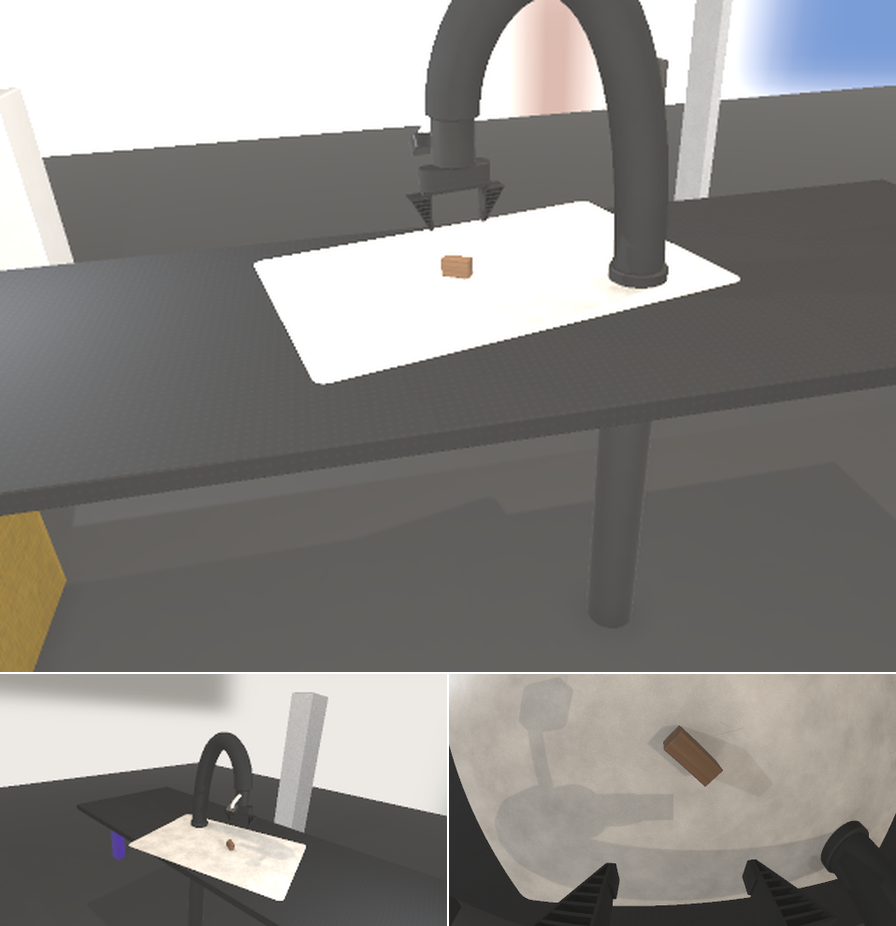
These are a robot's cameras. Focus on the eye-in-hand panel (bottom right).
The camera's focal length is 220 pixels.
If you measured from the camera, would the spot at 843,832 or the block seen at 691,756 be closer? the block seen at 691,756
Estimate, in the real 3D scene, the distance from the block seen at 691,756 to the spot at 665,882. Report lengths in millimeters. 180 millimeters
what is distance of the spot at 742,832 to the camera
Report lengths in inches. 9 inches
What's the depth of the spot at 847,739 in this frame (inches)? 7 inches
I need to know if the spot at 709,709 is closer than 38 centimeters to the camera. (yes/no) yes
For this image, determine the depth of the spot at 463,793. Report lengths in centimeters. 19 centimeters
